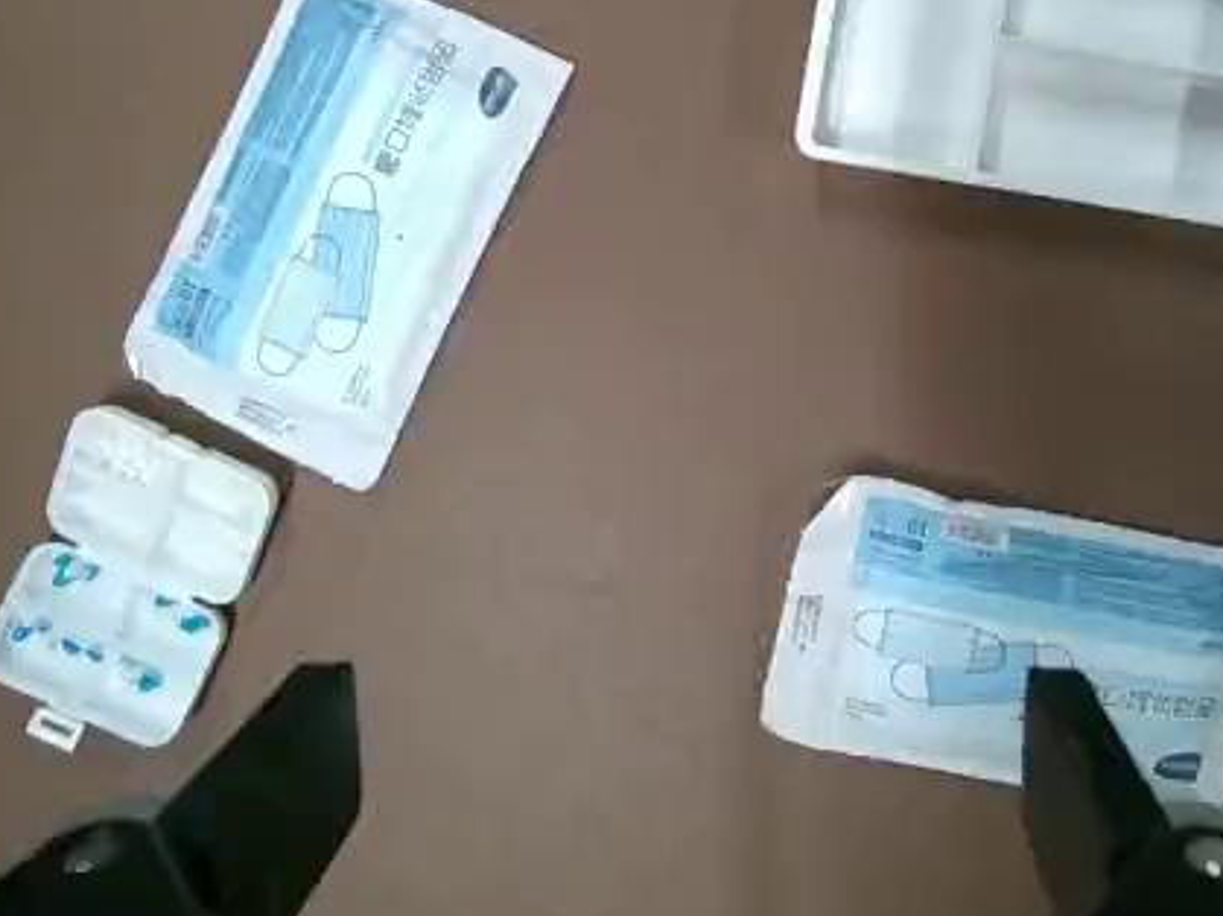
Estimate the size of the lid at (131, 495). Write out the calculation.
Physical size ≈ 11.3 cm
Edge pixels: (60, 464), (257, 551)
Apparent size = √((257 − 60)² + (551 − 464)²) = 215 px
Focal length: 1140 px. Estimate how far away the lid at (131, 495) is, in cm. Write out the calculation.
Distance = focal length × physical size ÷ apparent size = 1140 × 11.3 ÷ 215 = 59.9 cm
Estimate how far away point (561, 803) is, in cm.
59.5
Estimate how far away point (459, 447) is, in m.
0.588
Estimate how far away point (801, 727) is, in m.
0.582
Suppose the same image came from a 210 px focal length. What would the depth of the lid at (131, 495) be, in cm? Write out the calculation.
Distance = focal length × physical size ÷ apparent size = 210 × 11.3 ÷ 215 = 11.0 cm
